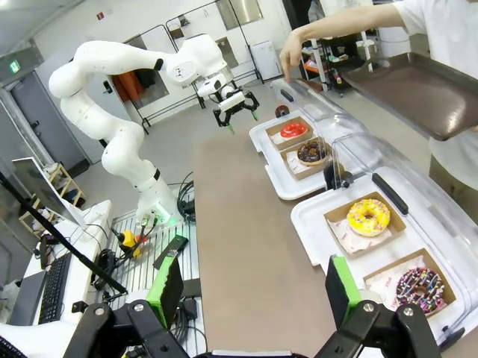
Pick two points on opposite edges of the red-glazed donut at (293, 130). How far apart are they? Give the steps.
Actual size ≈ 9.1 cm
Opposite edges: (281, 133), (306, 126)
Apparent size = √((306 − 281)² + (133 − 126)²) = 26 px
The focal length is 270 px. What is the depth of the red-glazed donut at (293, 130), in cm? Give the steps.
Depth = focal length × actual size / apparent size = 270 × 9.1 / 26 = 94.5 cm
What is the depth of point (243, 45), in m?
3.953
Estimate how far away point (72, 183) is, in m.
3.141
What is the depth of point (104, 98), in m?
3.601
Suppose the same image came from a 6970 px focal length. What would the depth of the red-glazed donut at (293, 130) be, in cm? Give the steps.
Depth = focal length × actual size / apparent size = 6970 × 9.1 / 26 = 2439.5 cm
